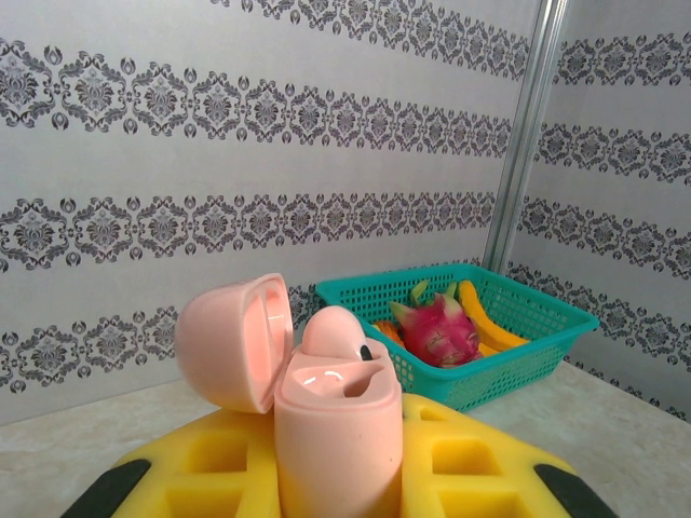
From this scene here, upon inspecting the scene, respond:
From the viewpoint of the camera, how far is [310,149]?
1.821 ft

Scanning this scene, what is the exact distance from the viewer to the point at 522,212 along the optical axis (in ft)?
2.70

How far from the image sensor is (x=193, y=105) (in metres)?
0.45

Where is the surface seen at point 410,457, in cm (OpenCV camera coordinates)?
(1.1, 3.0, 6.4)

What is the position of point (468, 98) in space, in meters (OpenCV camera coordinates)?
(0.214, -0.270, 0.698)

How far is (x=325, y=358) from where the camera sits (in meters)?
0.08

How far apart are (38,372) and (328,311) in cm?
48.5

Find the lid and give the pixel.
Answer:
[232,339]

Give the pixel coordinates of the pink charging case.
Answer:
(336, 432)

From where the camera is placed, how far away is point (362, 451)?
5.9 centimetres

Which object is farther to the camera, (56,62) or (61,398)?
(61,398)

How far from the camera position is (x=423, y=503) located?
0.06m

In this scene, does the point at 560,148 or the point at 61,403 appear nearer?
the point at 61,403

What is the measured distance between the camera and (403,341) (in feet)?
1.99

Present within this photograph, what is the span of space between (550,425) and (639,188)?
15.84 inches

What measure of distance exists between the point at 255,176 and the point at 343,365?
472mm

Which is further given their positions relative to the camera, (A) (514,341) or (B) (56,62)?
(A) (514,341)

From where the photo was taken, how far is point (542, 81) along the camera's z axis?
29.41 inches

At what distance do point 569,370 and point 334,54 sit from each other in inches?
23.22
